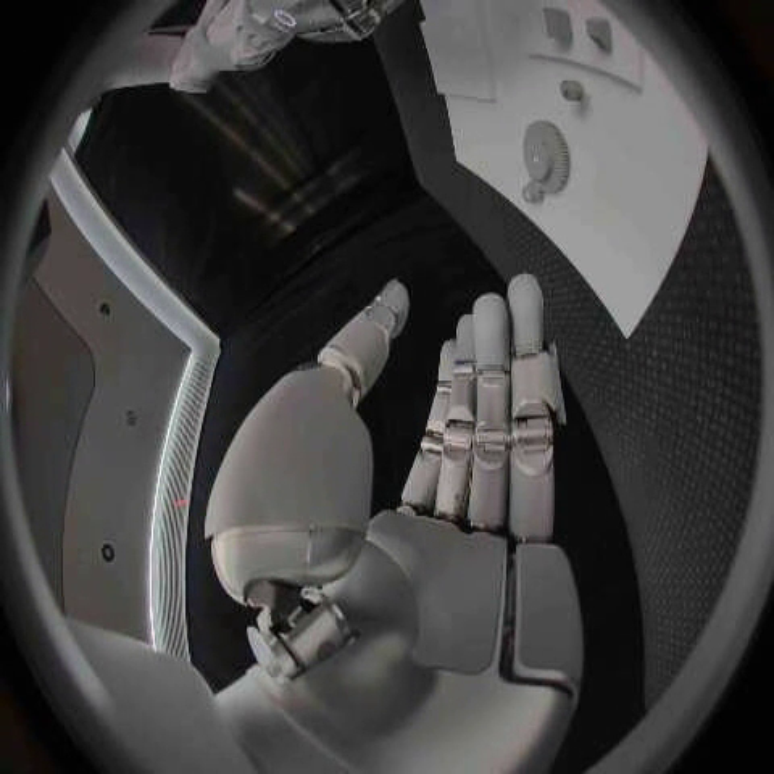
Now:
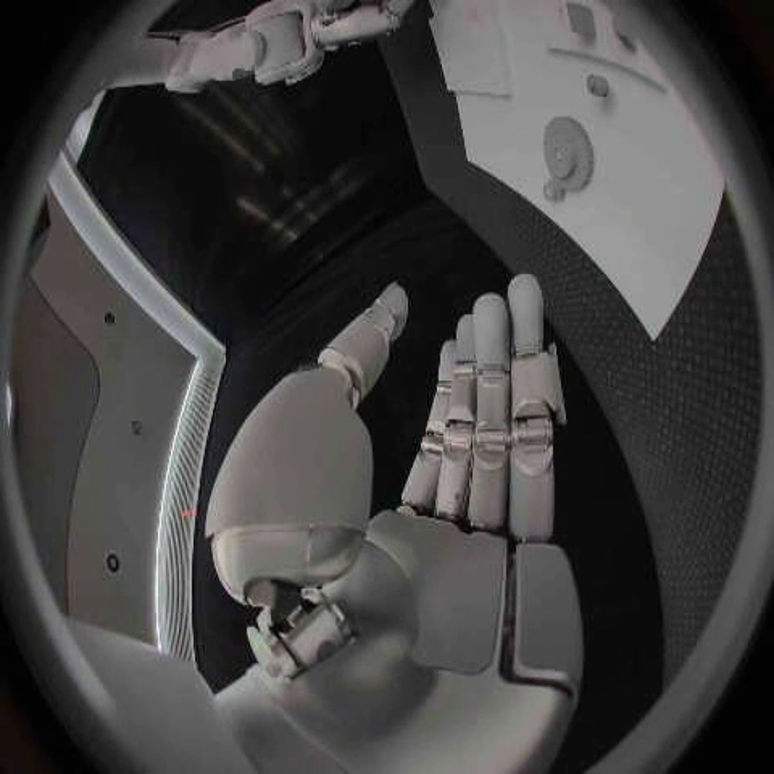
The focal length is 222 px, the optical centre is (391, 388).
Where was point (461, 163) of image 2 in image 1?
[450, 163]
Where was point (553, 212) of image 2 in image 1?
[532, 213]
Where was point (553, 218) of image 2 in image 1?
[533, 219]
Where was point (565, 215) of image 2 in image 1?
[542, 216]
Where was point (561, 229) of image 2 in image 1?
[540, 230]
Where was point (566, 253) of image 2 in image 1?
[545, 253]
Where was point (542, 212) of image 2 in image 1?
[523, 212]
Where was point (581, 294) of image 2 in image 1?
[559, 293]
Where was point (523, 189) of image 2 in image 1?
[505, 190]
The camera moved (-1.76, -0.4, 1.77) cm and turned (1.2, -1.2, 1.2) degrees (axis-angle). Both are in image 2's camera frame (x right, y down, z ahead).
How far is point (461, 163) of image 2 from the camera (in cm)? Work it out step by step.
In image 1: (450, 163)
Lens distortion: too large to triangulate
Estimated depth ≈ 34.6 cm
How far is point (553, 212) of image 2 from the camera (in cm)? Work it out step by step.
In image 1: (532, 213)
Lens distortion: too large to triangulate
Estimated depth ≈ 18.5 cm
